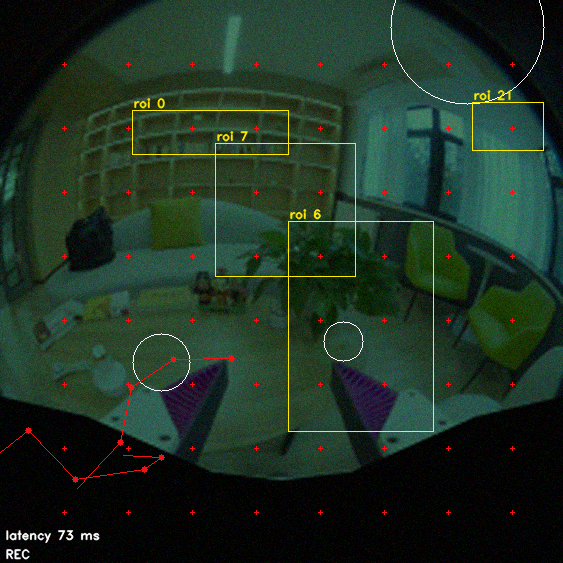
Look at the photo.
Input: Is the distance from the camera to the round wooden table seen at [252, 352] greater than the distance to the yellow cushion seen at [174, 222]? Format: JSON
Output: {"value": false}
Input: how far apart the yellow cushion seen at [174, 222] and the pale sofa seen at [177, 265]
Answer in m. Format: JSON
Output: {"value_m": 0.42}
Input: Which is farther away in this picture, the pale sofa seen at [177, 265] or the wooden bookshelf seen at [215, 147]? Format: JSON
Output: {"value": "wooden bookshelf"}
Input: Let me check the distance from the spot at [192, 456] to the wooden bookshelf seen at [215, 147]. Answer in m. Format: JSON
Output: {"value_m": 3.01}
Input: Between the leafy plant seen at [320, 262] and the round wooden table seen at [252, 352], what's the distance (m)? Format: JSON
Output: {"value_m": 0.30}
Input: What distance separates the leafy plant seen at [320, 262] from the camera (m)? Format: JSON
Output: {"value_m": 0.54}
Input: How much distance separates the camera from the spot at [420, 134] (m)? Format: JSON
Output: {"value_m": 1.97}
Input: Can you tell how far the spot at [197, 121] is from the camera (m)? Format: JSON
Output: {"value_m": 2.10}
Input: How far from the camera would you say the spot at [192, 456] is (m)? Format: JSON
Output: {"value_m": 0.07}
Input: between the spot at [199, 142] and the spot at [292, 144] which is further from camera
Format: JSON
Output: {"value": "spot at [292, 144]"}
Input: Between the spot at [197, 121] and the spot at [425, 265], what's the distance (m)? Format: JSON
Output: {"value_m": 3.13}
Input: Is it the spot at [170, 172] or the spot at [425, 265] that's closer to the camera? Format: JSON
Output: {"value": "spot at [425, 265]"}
